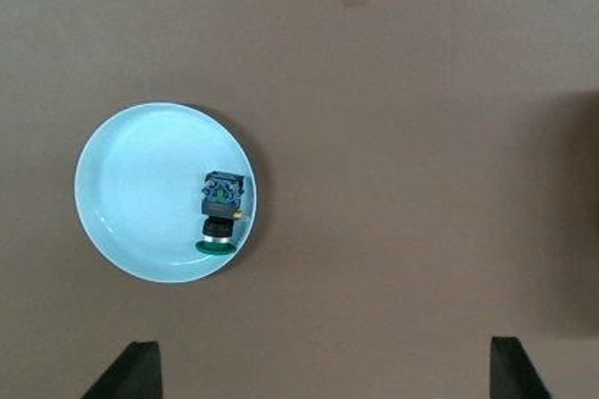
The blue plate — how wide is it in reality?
It measures about 18.3cm.

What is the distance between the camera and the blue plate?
Close to 57.3cm.

